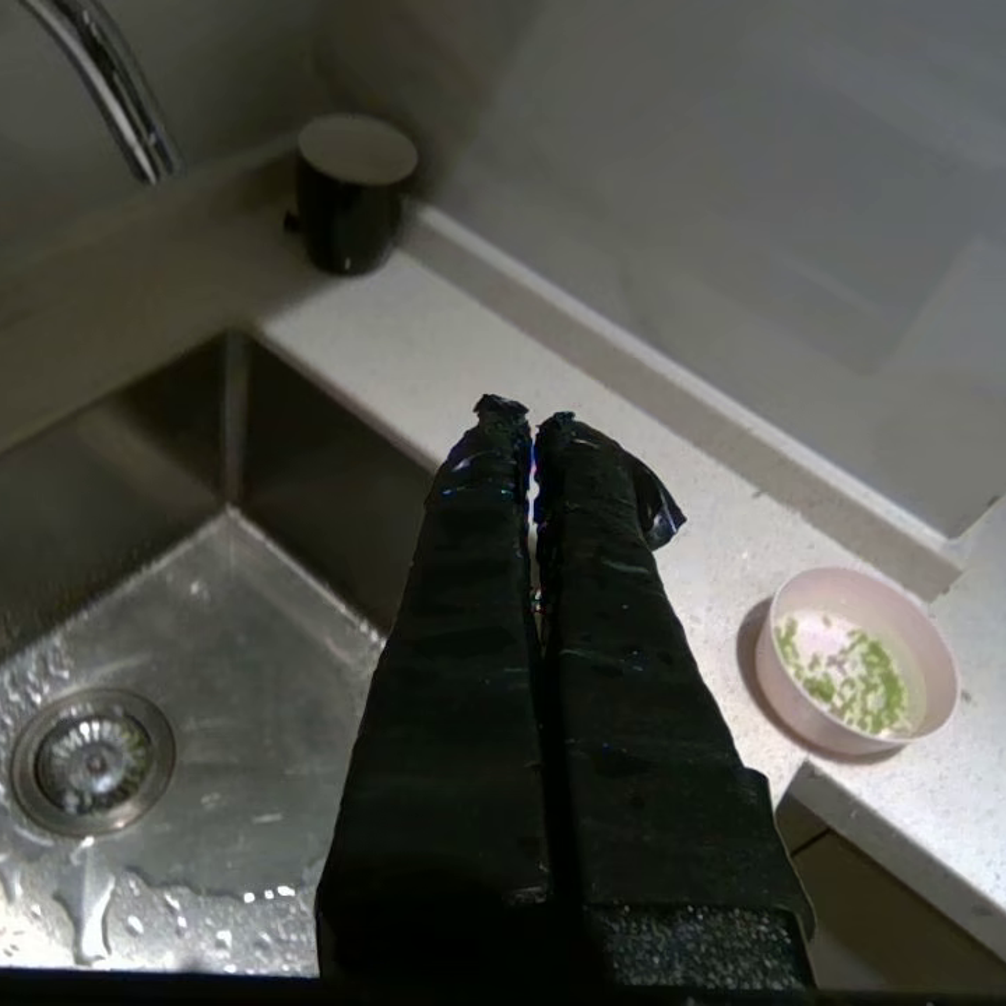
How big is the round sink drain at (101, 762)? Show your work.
True size ≈ 11.6 cm
Endpoints: (13, 762), (172, 762)
Size in pixels = 172 - 13 = 159 px
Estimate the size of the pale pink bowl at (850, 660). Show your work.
True size ≈ 11.9 cm
Endpoints: (806, 572), (894, 748)
Size in pixels = √((894 - 806)² + (748 - 572)²) = 197 px
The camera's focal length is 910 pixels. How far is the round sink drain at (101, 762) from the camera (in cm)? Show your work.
Depth = focal length × true size / size in pixels = 910 × 11.6 / 159 = 66.4 cm
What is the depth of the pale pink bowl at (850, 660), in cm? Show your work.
Depth = focal length × true size / size in pixels = 910 × 11.9 / 197 = 55.0 cm
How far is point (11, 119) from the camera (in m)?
0.584
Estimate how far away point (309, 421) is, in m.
0.714
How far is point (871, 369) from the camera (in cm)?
59.7
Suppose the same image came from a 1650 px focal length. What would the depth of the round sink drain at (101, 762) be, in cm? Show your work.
Depth = focal length × true size / size in pixels = 1650 × 11.6 / 159 = 120.4 cm
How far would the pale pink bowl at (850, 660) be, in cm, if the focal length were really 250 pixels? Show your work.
Depth = focal length × true size / size in pixels = 250 × 11.9 / 197 = 15.1 cm
